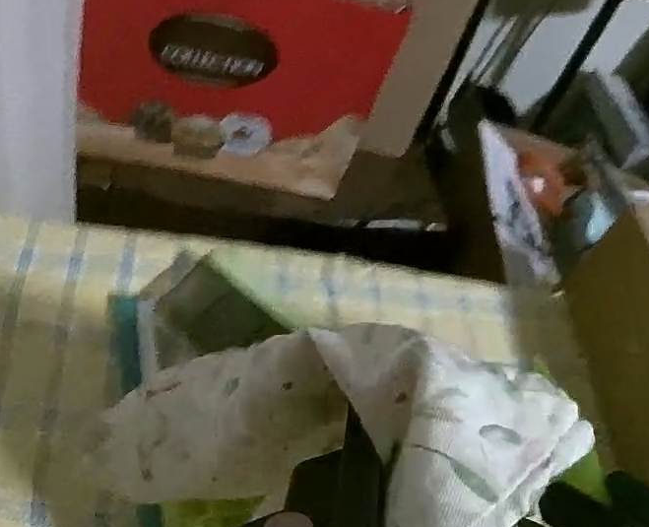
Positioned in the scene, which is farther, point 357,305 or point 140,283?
point 357,305

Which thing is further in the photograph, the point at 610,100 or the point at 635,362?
the point at 610,100

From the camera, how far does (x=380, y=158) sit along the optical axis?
2.416 feet

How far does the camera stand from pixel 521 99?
1119 millimetres

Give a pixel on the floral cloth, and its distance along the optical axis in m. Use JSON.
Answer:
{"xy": [472, 436], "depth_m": 0.093}

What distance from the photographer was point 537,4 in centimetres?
96.1

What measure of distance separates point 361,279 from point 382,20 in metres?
0.259

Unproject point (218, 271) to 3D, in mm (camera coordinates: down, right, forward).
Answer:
(4, -54, 308)

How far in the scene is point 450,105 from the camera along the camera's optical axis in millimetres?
994

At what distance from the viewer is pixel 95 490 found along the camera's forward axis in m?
0.243

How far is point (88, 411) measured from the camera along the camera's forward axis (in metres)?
0.265

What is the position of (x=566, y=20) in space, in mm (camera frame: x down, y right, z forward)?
(-444, 432, 978)

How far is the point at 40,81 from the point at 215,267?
0.200 meters

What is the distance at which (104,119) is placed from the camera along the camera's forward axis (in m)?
0.561

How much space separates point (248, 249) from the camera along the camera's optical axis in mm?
351

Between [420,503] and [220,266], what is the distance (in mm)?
238

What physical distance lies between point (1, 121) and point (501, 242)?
48.8 centimetres

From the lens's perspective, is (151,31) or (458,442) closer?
(458,442)
